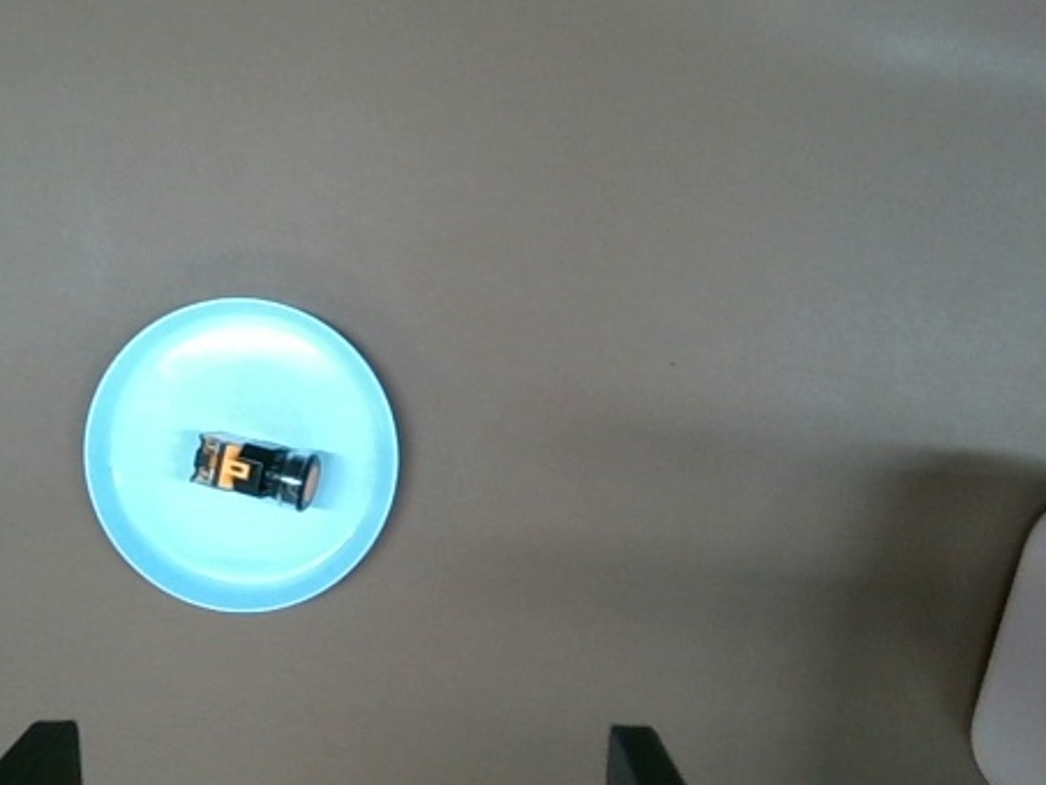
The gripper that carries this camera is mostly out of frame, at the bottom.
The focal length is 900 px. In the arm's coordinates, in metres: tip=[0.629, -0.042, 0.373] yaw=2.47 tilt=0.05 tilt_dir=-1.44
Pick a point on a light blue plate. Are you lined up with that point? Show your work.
Light blue plate: pixel (262, 370)
Where the gripper would land: (405, 505)
Error right in the image ≈ -0.084 m
Error up in the image ≈ 0.083 m
Image right, in the arm's axes = (cos(yaw), sin(yaw)) = (cos(2.47), sin(2.47)) = (-0.783, 0.622)
Image up, in the arm's axes = (-sin(yaw), cos(yaw)) = (-0.622, -0.783)
Move = error right · image right + error up · image up = -0.084 · (-0.783, 0.622) + 0.083 · (-0.622, -0.783) = (0.014, -0.117) m
Target = tip + move = (0.629, -0.042) + (0.014, -0.117) = (0.643, -0.159) m
Distance to move = √(0.014² + (-0.117)²) = 0.118 m
Lined up (within 0.02 m)? 0.118 ≥ 0.02, so no
